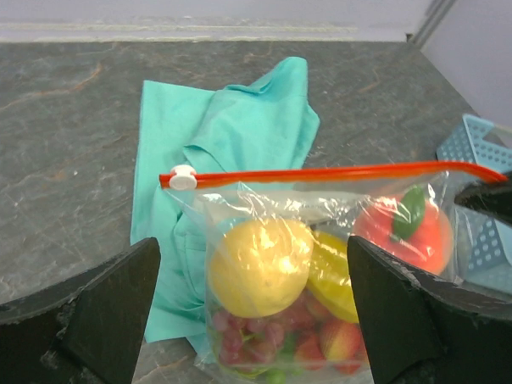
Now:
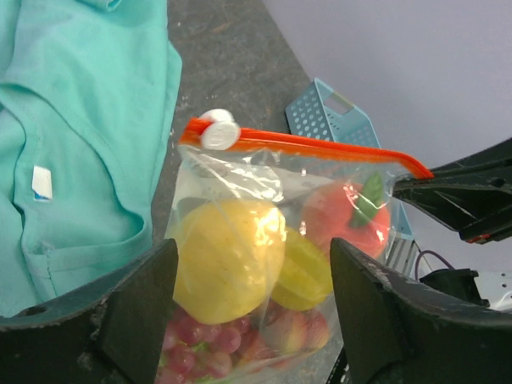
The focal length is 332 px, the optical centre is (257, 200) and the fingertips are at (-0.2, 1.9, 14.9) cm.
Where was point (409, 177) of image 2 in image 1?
[479, 183]
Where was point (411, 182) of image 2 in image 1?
[478, 188]
